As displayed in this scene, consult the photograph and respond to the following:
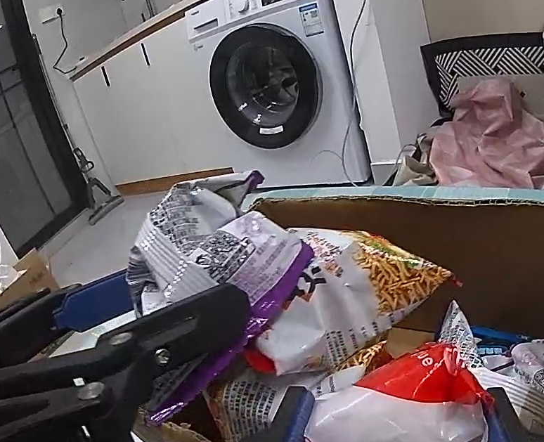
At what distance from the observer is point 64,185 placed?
9.827ft

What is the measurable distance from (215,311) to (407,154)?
1.89 m

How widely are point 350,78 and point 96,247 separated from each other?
176.4 centimetres

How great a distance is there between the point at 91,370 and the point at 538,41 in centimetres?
255.3

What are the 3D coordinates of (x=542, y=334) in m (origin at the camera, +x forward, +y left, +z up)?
(0.215, -0.160, -0.066)

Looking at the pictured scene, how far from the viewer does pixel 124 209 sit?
3014 mm

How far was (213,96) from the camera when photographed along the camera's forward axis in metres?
2.13

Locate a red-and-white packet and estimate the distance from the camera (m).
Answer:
(403, 419), 0.108 m

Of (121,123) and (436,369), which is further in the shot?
(121,123)

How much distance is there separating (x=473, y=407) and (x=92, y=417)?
11.1 centimetres

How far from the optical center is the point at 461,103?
2.31 m

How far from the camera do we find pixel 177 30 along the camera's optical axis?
2187 millimetres

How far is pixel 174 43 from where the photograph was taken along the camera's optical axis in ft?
7.36

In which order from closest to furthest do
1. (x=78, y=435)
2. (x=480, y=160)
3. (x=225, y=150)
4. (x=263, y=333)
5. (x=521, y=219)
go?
(x=78, y=435), (x=263, y=333), (x=521, y=219), (x=480, y=160), (x=225, y=150)

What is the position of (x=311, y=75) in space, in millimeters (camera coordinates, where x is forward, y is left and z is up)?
(1829, -143, 640)

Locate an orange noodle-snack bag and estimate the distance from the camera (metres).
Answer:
[375,286], 0.155 metres

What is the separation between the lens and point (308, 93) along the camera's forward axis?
1.88 m

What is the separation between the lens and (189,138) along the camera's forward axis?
8.405ft

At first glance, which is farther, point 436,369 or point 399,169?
point 399,169
